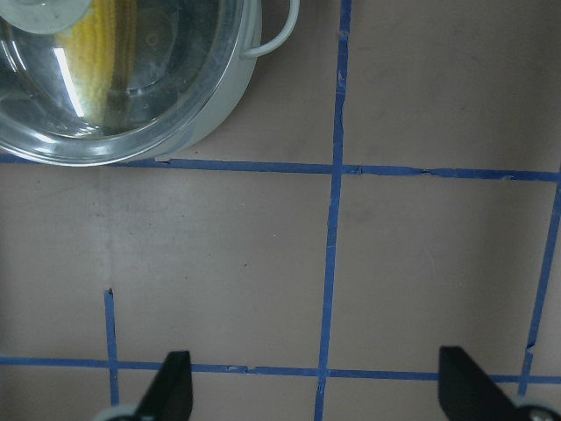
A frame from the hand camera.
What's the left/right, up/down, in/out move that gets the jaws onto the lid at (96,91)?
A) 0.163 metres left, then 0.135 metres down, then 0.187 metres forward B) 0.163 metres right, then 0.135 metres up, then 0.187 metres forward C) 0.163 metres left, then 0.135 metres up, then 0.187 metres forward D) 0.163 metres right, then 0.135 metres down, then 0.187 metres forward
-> C) 0.163 metres left, then 0.135 metres up, then 0.187 metres forward
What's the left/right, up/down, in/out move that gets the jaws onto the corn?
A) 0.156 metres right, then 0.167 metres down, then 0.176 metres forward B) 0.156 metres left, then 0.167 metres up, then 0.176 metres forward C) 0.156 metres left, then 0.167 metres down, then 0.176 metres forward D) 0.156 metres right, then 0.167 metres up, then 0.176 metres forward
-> B) 0.156 metres left, then 0.167 metres up, then 0.176 metres forward
